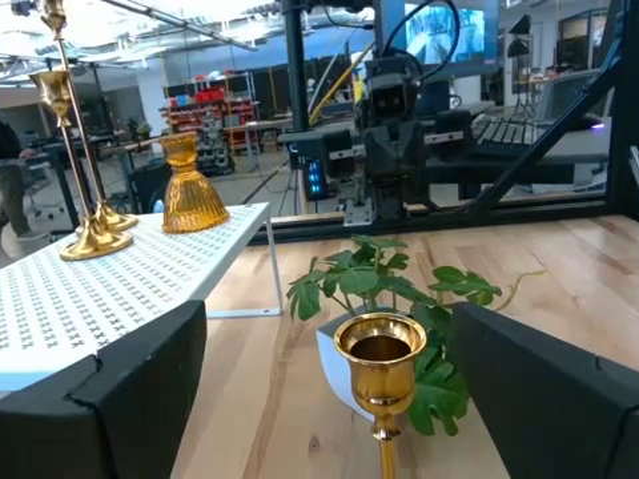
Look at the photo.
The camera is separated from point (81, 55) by 388 cm.
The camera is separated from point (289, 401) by 39 cm.
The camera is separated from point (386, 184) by 77 cm.
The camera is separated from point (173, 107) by 401 cm.
